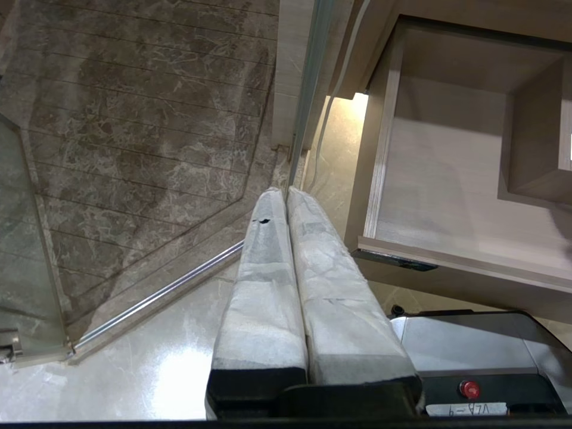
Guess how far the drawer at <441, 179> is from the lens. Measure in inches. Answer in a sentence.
The distance between the lens and the drawer at <441, 179> is 22.9 inches.
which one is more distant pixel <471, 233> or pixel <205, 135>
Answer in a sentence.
Of pixel <471, 233> and pixel <205, 135>, the one farther from the camera is pixel <205, 135>.
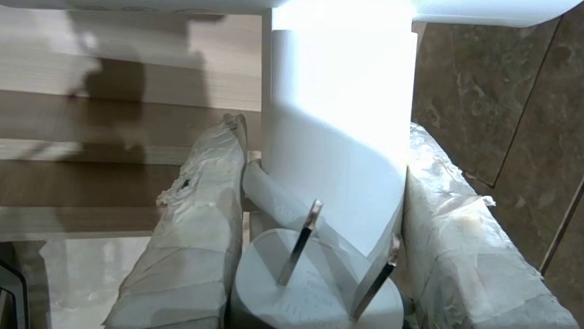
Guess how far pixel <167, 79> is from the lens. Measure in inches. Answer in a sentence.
The distance between the lens and pixel <167, 79> is 19.0 inches.
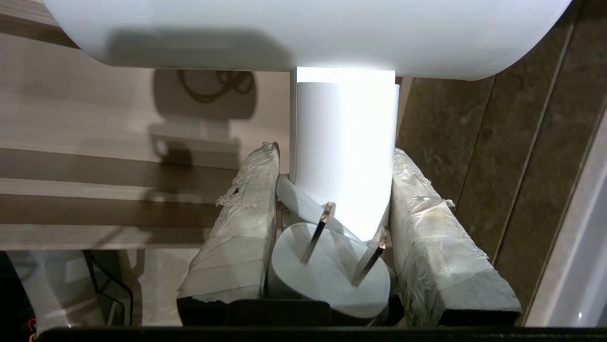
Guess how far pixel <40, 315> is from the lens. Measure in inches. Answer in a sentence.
The distance between the lens and pixel <40, 315> is 19.4 inches.
